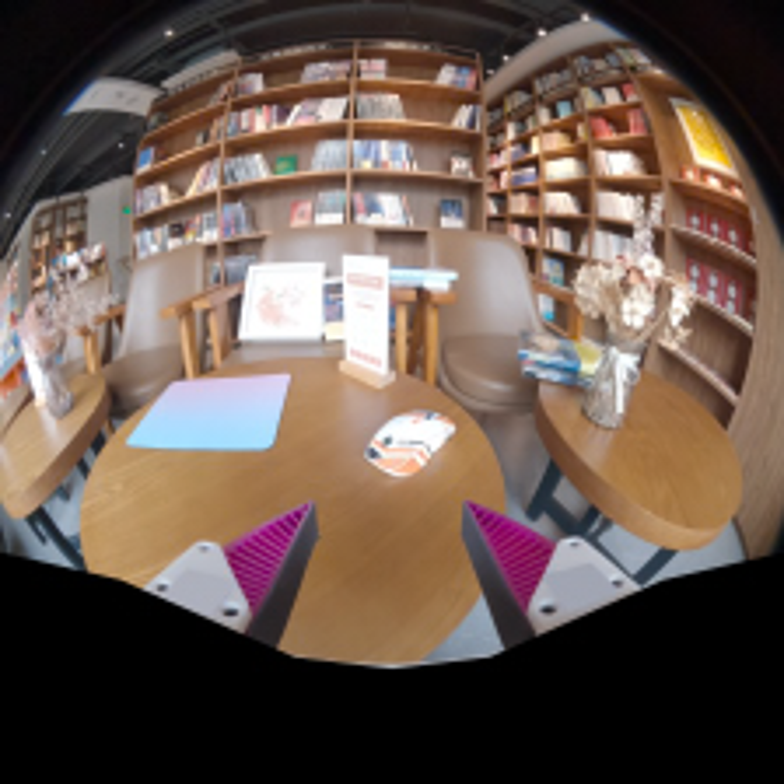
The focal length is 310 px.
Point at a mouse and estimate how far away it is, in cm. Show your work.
Position in the image: (407, 442)
Opposite edges: (390, 421), (429, 461)
Size in the image = √((429 − 390)² + (461 − 421)²) = 56 px
Physical size ≈ 6.6 cm
Depth = focal length × physical size / size in the image = 310 × 6.6 / 56 = 36.5 cm
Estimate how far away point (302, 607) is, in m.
0.195
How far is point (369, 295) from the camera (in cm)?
47.0
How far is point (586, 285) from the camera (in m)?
0.347
